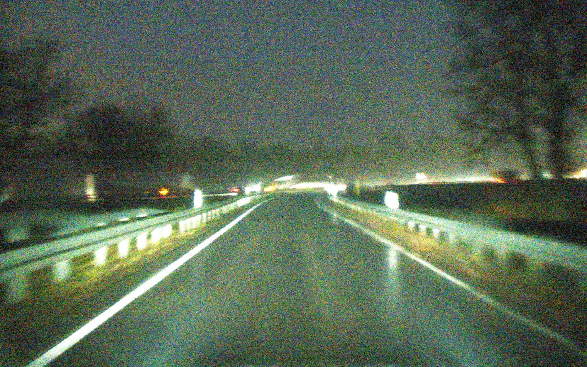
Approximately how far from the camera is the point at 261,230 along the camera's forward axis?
58.0 feet

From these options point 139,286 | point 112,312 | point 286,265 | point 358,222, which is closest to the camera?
point 112,312

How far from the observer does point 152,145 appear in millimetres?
26141

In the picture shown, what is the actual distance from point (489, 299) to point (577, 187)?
202 inches

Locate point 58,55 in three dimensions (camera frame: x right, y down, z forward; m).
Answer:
(-8.55, -4.24, 17.59)

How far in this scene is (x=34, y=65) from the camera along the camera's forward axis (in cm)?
1779

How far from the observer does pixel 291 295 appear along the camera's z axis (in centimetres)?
713

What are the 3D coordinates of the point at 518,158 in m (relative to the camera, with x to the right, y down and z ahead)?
(5.75, -0.54, 12.87)

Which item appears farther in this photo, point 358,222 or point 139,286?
point 358,222

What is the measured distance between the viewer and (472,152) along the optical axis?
16.5 m

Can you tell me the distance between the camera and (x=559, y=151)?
11580 millimetres

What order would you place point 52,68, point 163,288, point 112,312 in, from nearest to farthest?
point 112,312 < point 163,288 < point 52,68

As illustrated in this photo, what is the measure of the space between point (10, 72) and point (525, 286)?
1501cm

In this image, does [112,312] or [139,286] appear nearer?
[112,312]

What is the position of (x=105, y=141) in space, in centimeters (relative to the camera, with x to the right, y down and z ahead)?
(-994, -191, 2536)

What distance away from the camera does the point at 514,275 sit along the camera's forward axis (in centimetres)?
867

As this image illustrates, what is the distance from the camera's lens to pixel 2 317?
19.3ft

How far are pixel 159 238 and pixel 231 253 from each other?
2.78 meters

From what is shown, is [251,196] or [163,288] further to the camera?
[251,196]

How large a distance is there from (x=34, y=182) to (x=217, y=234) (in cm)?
2051

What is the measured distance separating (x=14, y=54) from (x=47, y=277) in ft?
31.7

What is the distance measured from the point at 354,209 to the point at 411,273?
21234 millimetres

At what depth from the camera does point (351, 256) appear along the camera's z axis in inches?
442
